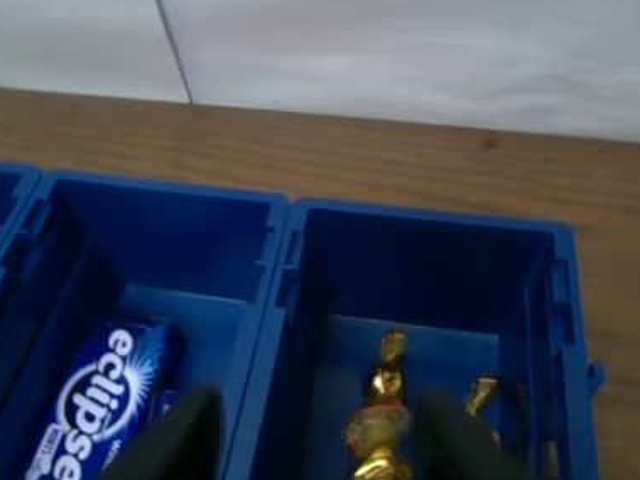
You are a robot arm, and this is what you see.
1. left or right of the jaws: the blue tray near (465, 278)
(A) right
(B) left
A
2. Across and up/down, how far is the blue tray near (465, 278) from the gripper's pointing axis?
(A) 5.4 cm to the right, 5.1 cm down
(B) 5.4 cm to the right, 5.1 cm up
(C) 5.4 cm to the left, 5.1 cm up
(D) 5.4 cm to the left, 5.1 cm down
A
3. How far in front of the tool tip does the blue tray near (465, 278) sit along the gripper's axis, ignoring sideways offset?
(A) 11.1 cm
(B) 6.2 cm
A
